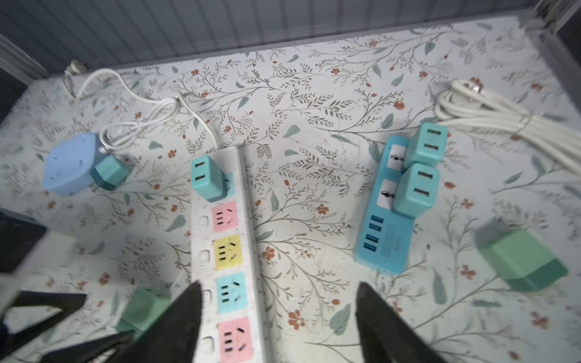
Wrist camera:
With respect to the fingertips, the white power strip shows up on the left side of the frame.
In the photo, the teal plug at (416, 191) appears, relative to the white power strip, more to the right.
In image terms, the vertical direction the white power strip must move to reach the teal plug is up.
